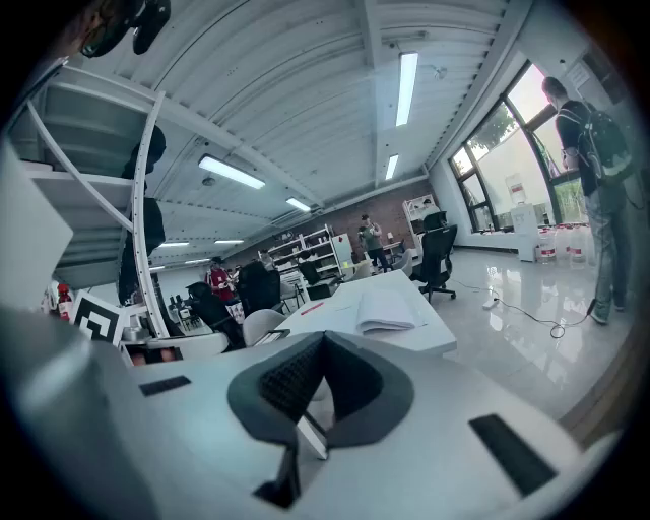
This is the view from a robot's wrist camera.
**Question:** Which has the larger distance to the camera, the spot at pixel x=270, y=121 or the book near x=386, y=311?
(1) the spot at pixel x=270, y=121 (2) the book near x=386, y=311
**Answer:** 1

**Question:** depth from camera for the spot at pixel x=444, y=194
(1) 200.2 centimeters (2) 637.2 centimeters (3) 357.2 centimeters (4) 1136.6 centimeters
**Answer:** 3

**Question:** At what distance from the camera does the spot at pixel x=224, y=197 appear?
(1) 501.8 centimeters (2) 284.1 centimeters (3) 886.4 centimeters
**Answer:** 2

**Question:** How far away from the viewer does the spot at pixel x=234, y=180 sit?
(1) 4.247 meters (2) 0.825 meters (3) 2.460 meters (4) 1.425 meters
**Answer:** 3

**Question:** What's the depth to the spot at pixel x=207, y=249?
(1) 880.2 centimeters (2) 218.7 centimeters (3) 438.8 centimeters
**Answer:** 3

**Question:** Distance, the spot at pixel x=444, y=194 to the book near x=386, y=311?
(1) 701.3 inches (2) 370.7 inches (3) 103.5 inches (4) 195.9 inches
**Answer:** 4

